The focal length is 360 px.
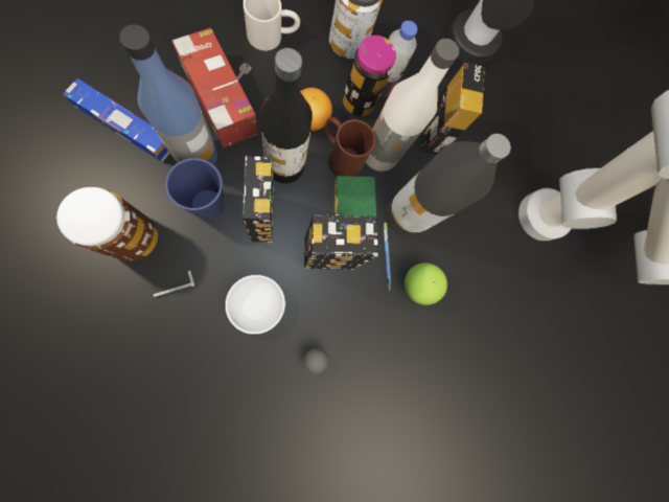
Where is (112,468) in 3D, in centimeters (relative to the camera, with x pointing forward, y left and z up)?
(57.8, 35.6, -34.7)

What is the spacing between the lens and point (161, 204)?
0.66 meters

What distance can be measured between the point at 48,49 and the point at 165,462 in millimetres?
770

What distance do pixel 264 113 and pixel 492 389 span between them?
63.7 cm

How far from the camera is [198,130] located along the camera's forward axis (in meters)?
0.55

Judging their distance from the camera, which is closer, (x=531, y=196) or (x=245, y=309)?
(x=245, y=309)

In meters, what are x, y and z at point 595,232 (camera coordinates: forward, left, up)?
(0.785, -0.567, 0.040)

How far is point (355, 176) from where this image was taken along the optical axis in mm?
721

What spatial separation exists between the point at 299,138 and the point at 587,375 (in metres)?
0.73

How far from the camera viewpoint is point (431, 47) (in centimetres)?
80.0

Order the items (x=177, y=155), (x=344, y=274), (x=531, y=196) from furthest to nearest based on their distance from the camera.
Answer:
(x=531, y=196) > (x=344, y=274) > (x=177, y=155)

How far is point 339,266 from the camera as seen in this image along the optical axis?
640 millimetres

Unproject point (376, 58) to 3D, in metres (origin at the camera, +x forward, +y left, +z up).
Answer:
(0.606, -0.071, 0.324)

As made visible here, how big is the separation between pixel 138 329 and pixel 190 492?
27.9 centimetres

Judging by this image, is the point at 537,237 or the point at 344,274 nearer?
the point at 344,274

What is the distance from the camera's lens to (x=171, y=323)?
0.63 m

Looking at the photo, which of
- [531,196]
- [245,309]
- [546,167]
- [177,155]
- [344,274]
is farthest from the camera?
[546,167]

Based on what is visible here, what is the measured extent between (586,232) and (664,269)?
7.49 inches

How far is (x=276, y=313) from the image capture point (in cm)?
64.2

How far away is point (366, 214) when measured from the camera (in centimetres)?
68.0

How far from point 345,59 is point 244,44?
210 millimetres

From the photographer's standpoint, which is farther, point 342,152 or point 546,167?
point 546,167

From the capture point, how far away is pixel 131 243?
552 millimetres
